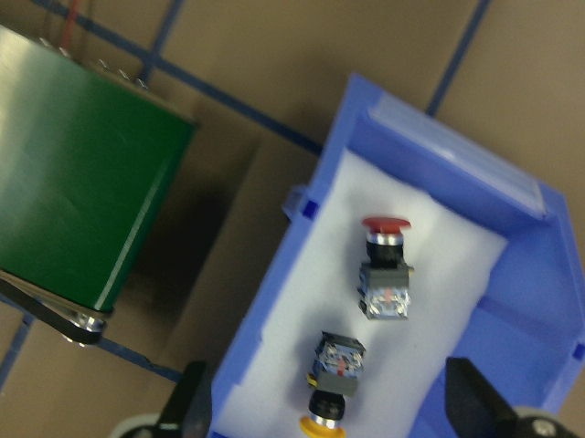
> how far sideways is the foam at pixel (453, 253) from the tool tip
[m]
0.130 meters to the right
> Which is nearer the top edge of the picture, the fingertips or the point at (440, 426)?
the fingertips
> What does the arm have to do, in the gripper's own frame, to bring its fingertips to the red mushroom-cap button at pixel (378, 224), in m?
0.054 meters to the right; 0.038 meters up; 0.179 meters forward
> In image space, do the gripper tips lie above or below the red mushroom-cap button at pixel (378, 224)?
below
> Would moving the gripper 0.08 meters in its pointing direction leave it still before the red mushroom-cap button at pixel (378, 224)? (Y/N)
Y
